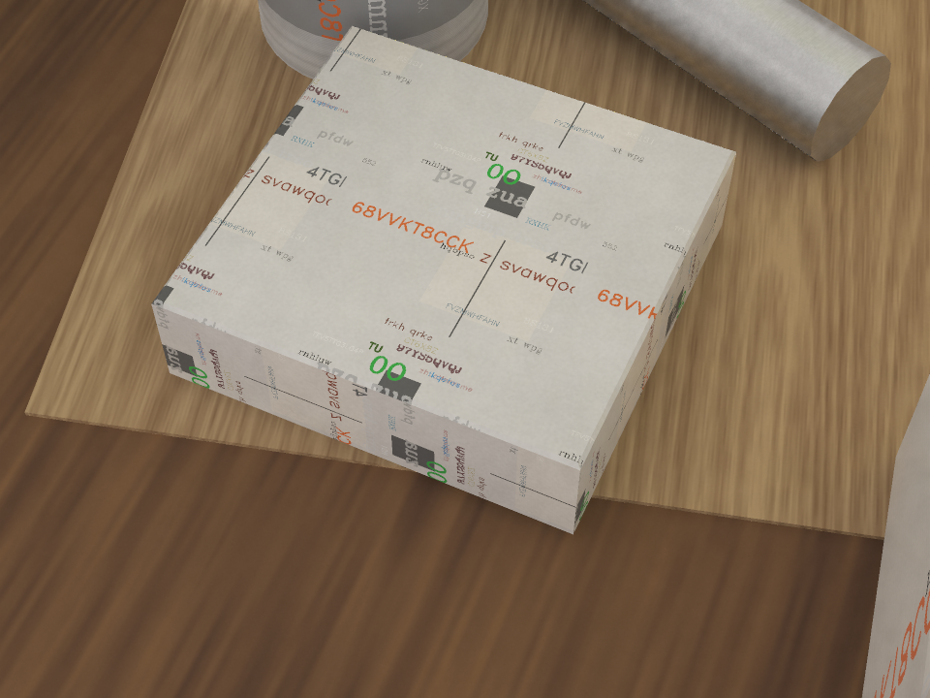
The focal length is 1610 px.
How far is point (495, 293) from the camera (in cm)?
30.9
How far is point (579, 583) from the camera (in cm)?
30.2
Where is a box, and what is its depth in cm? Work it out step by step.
Position in the image: (449, 272)
Endpoints: (242, 178), (663, 346)
Size in pixels = sqrt((663 - 242)^2 + (346 - 178)^2) = 453 px
Real size ≈ 9.1 cm
Distance from the camera = focal length * real size / size in pixels = 1610 * 9.1 / 453 = 32.3 cm
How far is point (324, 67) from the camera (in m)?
0.344
